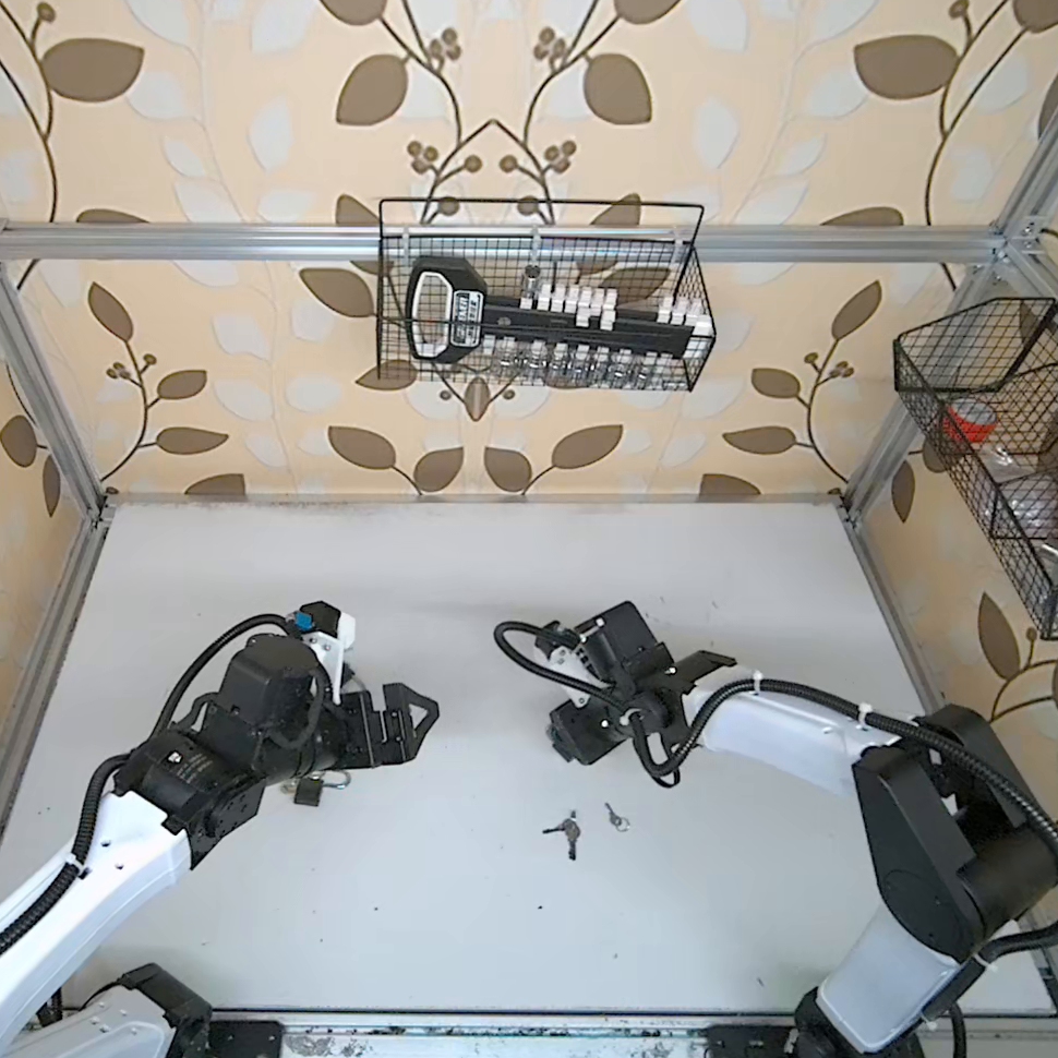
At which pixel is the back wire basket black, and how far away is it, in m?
(473, 295), 0.840 m
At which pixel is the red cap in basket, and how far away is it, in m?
(969, 420), 0.893 m
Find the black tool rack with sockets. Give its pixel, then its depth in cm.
(552, 333), 86.7 cm
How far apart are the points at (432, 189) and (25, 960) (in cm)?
83.2
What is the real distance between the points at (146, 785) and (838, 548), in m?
1.047
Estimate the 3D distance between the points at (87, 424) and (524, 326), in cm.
68.1
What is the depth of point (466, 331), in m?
0.879
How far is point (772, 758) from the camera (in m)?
0.597
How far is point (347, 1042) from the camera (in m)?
0.770
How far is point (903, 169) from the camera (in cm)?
88.6
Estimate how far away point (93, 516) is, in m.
1.263
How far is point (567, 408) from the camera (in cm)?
113.8
